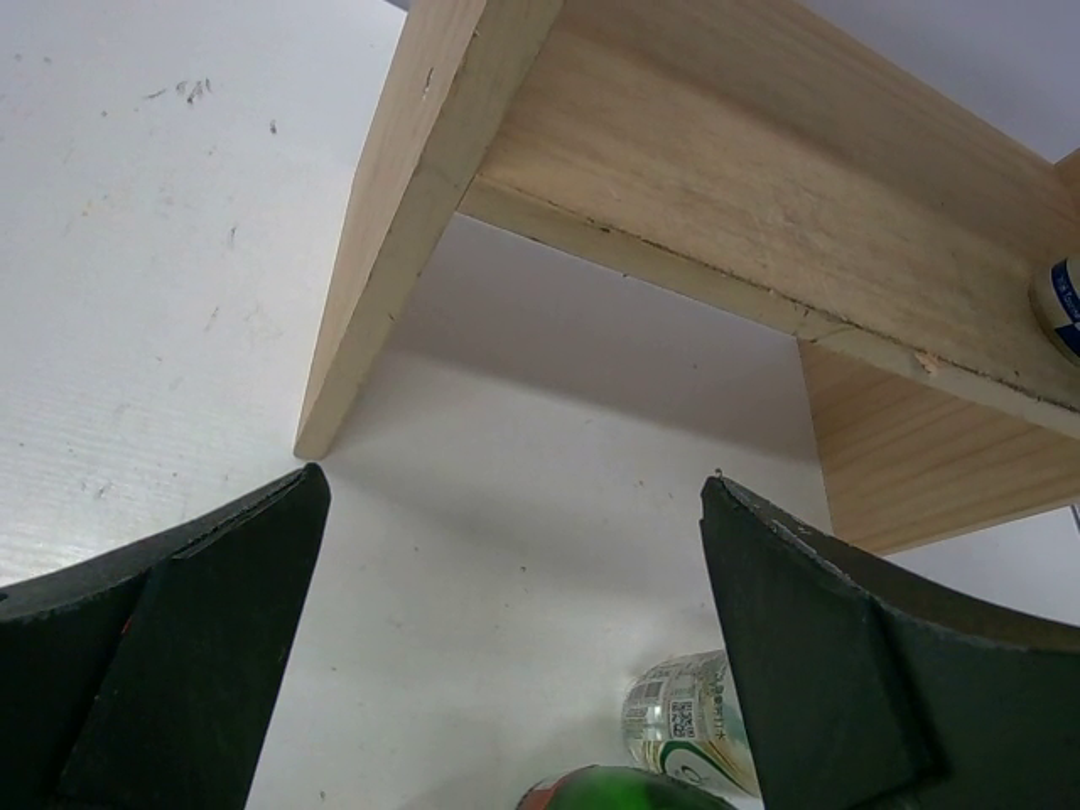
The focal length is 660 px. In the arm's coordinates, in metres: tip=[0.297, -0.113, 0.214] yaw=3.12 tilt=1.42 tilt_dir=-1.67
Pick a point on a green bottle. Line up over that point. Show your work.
Green bottle: pixel (635, 783)
Where the gripper would land: (322, 636)
Offset right in the picture ≈ 0.114 m
Offset up in the picture ≈ -0.059 m
Picture right, in the arm's axes = (cos(yaw), sin(yaw)) = (cos(3.12), sin(3.12)) = (-1.000, 0.022)
Picture up, in the arm's axes = (-sin(yaw), cos(yaw)) = (-0.022, -1.000)
Move = offset right * picture right + offset up * picture up = 0.114 * (-1.000, 0.022) + (-0.059) * (-0.022, -1.000) = (-0.113, 0.062) m
New position = tip + move = (0.297, -0.113) + (-0.113, 0.062) = (0.184, -0.051) m
Distance to move = sqrt((-0.113)^2 + 0.062^2) = 0.129 m
Lined up to begin with (within 0.02 m)? 0.129 >= 0.02, so no
